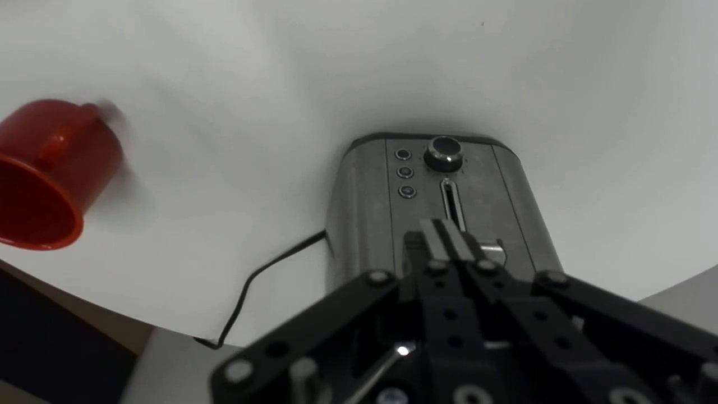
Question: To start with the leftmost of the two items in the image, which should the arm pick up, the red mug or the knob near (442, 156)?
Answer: the red mug

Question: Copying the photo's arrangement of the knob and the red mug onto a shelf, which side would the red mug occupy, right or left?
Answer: left

